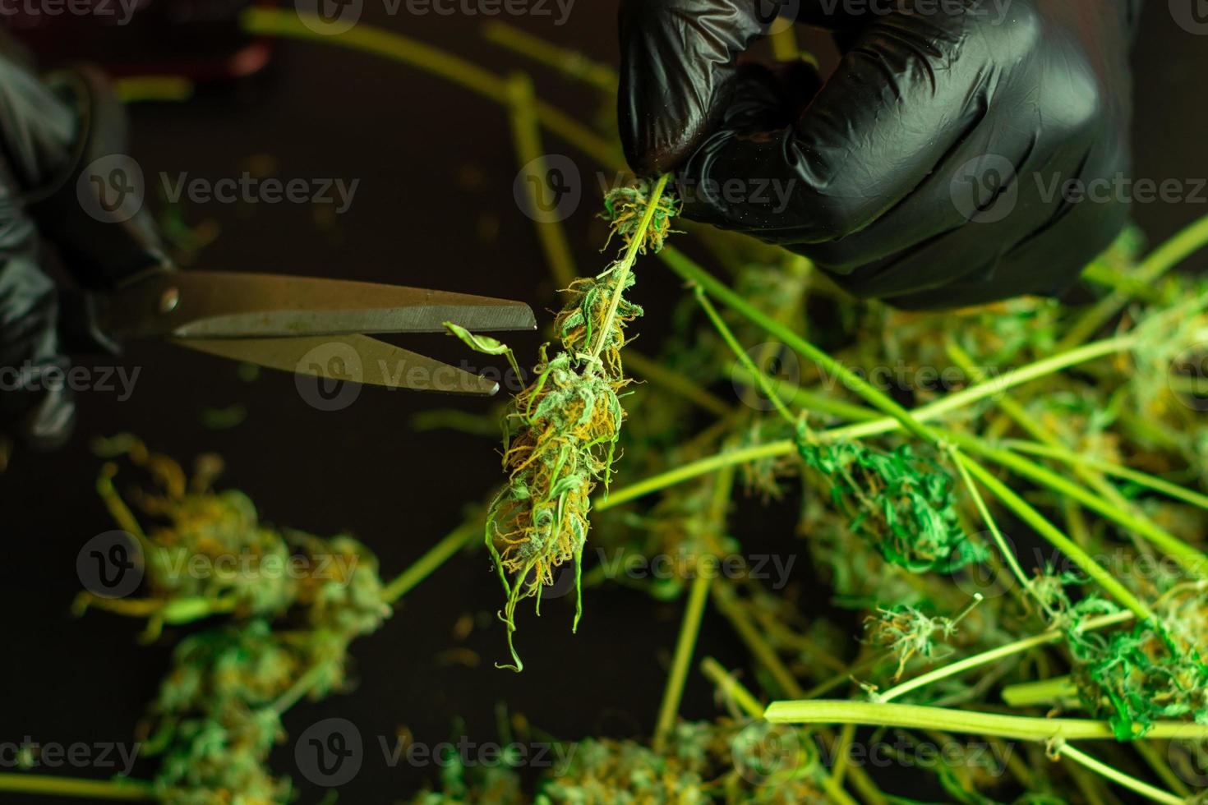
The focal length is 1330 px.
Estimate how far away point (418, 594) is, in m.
0.353
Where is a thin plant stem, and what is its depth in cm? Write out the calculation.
Pixel: (868, 427)
Edges: (596, 507), (1132, 341)
Span in pixels = √((1132 − 596)² + (507 − 341)²) = 561 px
Real span ≈ 12.7 cm
Depth = focal length × real span / span in pixels = 1330 × 12.7 / 561 = 30.1 cm
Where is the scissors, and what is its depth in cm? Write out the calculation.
Pixel: (305, 324)
Edges: (87, 303), (533, 328)
Span in pixels = √((533 − 87)² + (328 − 303)²) = 447 px
Real span ≈ 9.6 cm
Depth = focal length × real span / span in pixels = 1330 × 9.6 / 447 = 28.6 cm
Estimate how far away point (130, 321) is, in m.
0.317
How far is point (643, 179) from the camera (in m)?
0.268
